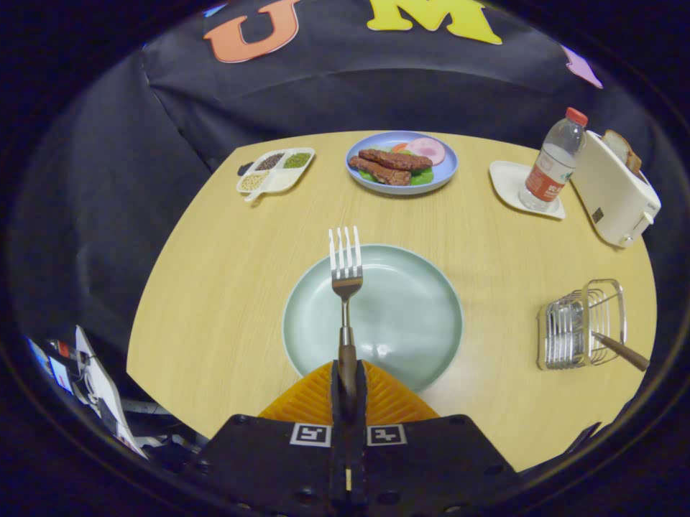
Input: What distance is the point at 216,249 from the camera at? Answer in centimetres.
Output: ~37.8 centimetres
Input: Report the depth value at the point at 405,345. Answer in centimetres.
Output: ~23.5 centimetres
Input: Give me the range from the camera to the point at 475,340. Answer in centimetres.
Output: ~22.2 centimetres
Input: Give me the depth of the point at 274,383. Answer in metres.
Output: ~0.242 metres
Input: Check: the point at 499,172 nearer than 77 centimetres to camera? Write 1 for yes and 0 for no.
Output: 1
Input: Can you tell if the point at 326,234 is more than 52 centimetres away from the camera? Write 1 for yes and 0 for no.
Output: 0
